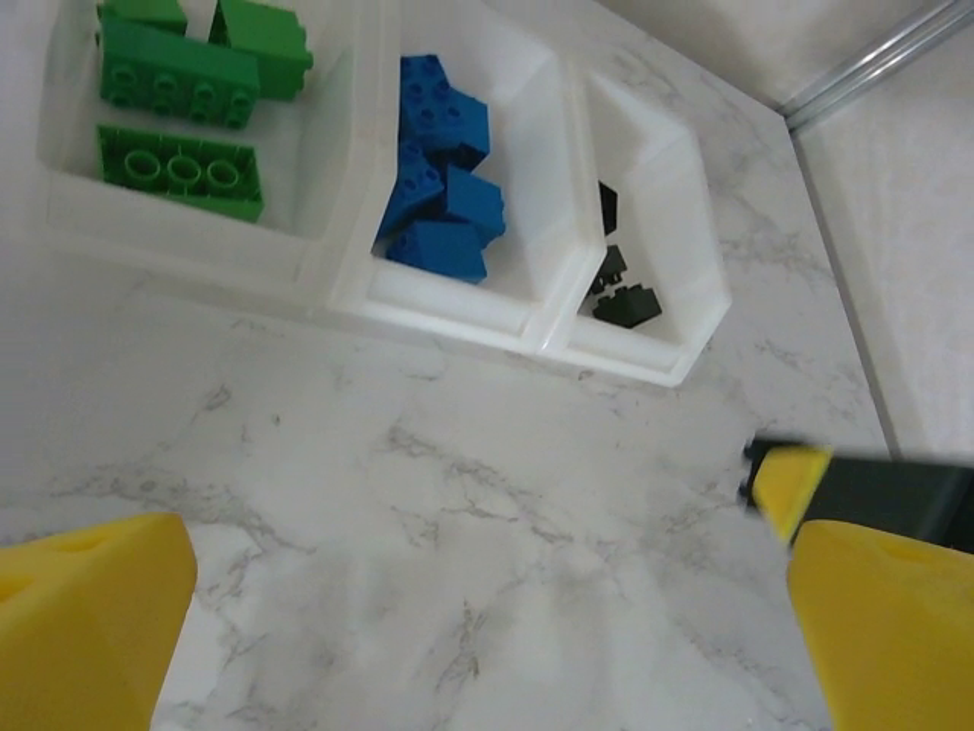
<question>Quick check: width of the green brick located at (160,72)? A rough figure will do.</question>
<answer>4 centimetres</answer>
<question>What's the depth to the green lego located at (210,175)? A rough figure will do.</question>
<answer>26 centimetres</answer>
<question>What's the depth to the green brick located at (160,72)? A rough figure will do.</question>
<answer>26 centimetres</answer>
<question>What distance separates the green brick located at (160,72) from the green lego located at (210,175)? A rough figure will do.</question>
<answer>5 centimetres</answer>
